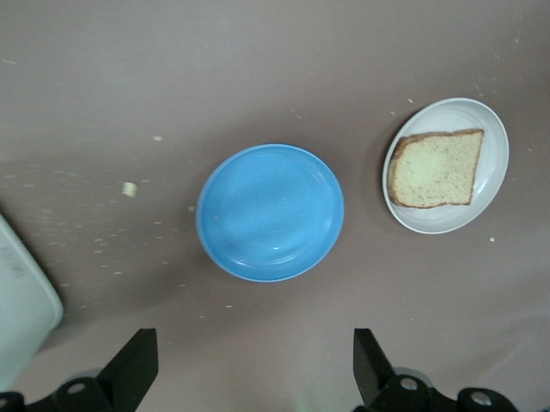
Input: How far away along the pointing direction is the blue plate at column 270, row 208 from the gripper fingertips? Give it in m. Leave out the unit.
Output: 0.303
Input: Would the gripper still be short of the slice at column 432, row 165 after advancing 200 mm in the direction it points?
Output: yep
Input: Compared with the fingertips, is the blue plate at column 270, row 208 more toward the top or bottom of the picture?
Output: top
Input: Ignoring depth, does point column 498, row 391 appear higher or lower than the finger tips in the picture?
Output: lower
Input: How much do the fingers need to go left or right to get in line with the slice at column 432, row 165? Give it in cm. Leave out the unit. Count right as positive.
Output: 22.9
